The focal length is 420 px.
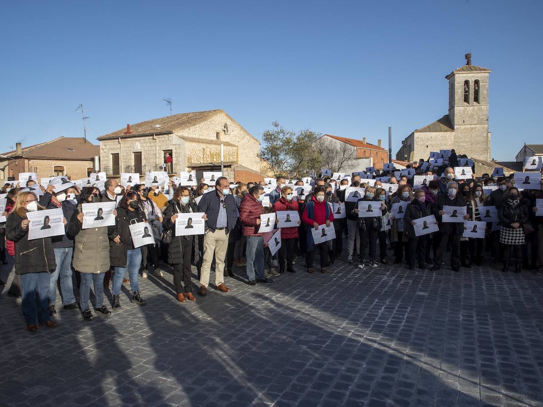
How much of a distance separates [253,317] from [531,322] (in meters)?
4.05

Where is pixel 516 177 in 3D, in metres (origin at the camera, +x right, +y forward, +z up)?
(6.29, 10.89, 0.68)

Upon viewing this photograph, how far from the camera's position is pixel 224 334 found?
5840mm

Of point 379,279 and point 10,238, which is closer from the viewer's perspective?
point 10,238

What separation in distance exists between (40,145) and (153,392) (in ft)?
206

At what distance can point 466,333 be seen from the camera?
5754 mm

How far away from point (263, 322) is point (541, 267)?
22.7ft

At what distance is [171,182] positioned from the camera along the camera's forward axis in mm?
15760

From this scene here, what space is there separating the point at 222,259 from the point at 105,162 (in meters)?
44.1

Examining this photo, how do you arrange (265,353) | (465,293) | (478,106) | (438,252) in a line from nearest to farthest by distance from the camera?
(265,353), (465,293), (438,252), (478,106)

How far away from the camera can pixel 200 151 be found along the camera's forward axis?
146ft

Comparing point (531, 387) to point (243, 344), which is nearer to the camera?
point (531, 387)

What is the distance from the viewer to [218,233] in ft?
26.3

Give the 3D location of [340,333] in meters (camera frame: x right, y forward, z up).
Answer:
(0.95, 5.82, -1.78)

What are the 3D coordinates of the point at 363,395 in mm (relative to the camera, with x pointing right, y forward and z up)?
(895, 4122, -1866)

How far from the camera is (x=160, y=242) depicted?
1059 cm

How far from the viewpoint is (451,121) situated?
69485mm

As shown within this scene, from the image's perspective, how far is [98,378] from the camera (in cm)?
458

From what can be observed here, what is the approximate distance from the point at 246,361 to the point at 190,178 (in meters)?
10.4

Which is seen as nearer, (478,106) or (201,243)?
(201,243)

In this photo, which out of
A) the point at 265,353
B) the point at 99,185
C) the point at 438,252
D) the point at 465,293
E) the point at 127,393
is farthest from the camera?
the point at 99,185

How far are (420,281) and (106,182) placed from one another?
6428 mm

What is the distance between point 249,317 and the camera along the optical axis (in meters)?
6.62
